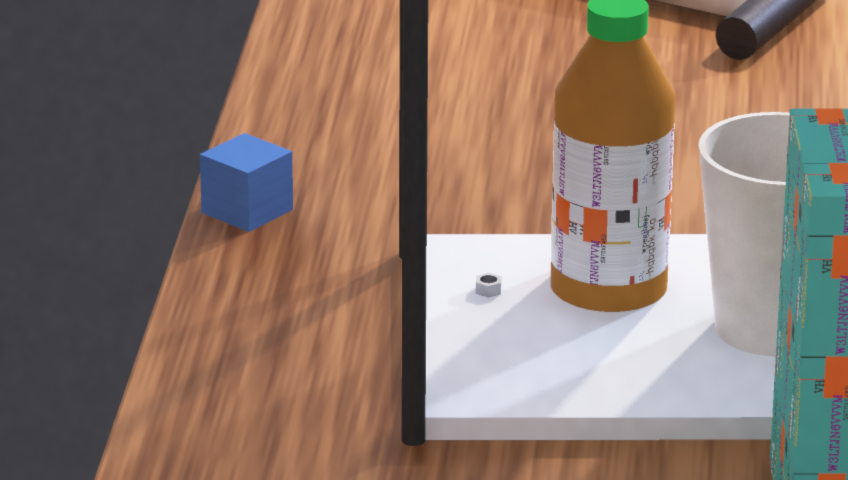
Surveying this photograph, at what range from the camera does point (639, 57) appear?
178.8 cm

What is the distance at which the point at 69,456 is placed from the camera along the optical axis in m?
3.072

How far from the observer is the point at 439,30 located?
2.173m

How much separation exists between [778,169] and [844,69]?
324mm

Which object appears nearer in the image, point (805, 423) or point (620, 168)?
point (805, 423)

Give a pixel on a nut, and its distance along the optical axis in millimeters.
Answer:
(488, 284), 1844 millimeters

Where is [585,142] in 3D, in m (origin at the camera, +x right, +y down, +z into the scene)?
(0.080, -0.048, 1.795)

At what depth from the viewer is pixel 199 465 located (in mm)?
1721

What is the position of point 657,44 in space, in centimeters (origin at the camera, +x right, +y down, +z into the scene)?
(13.8, -11.6, 215.6)

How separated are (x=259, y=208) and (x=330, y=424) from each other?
21.4 centimetres

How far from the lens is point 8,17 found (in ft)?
12.753

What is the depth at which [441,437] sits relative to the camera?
5.719ft

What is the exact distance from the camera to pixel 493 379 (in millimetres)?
1771

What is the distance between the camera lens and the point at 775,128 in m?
1.809

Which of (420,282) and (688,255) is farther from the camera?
(688,255)

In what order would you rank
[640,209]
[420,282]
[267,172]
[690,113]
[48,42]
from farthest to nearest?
[48,42]
[690,113]
[267,172]
[640,209]
[420,282]

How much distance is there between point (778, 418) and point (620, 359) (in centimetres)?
12.6

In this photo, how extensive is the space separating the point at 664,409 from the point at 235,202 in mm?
304
